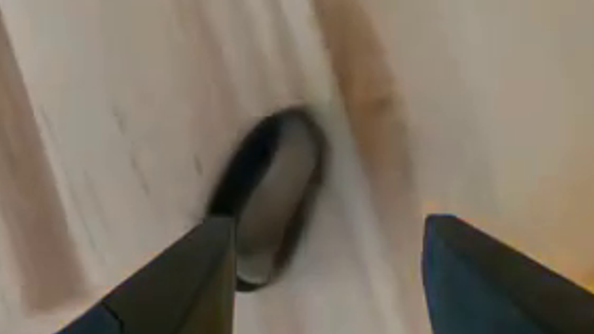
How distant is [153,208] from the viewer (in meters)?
0.202

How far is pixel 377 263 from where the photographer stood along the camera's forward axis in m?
0.205

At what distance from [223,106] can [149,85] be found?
0.022 meters

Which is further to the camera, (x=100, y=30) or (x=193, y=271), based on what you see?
(x=100, y=30)

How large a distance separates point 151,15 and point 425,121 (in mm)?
85

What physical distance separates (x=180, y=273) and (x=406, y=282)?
5.25 inches

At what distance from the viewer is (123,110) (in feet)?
0.651

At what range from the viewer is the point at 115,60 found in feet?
0.645

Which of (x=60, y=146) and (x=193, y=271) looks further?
(x=60, y=146)

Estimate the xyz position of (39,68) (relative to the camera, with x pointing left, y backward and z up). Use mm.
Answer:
(76, -197, 29)

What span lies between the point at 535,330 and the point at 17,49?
17.1 cm

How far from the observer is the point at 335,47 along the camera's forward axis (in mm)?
197

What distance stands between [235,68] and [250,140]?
0.021m

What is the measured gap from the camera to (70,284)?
0.205m

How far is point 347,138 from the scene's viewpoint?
20.0cm

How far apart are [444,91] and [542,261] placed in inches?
2.27

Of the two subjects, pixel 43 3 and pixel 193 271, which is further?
pixel 43 3

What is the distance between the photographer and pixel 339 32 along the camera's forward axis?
0.196m

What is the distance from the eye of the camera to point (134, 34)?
196 mm

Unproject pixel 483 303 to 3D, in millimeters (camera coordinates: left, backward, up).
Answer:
(-22, -84, -16)

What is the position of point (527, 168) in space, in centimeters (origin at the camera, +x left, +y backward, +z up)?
(-6.7, -20.2, 0.0)
